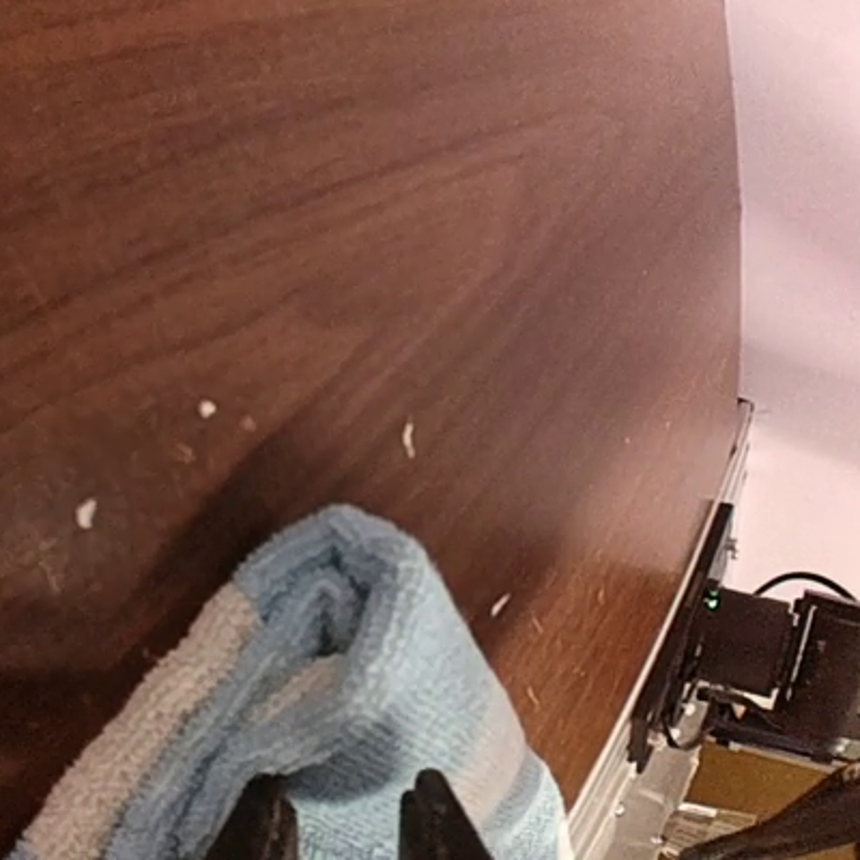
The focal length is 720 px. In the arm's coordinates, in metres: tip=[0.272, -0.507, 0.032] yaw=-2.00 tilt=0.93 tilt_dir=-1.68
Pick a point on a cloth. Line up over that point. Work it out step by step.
Cloth: pixel (330, 671)
Going straight down, the gripper lands at: (348, 800)
Error right in the image: about 0.001 m
Error up in the image: about 0.020 m
Image right, in the arm's axes = (cos(yaw), sin(yaw)) = (cos(-2.00), sin(-2.00)) = (-0.416, -0.909)
Image up, in the arm's axes = (-sin(yaw), cos(yaw)) = (0.909, -0.416)
Move = error right * image right + error up * image up = 0.001 * (-0.416, -0.909) + 0.020 * (0.909, -0.416) = (0.018, -0.009) m
New position = tip + move = (0.272, -0.507) + (0.018, -0.009) = (0.290, -0.516) m
Distance to move = sqrt(0.018^2 + (-0.009)^2) = 0.02012 m
Lined up to begin with (within 0.02 m)? 0.02012 >= 0.02, so no
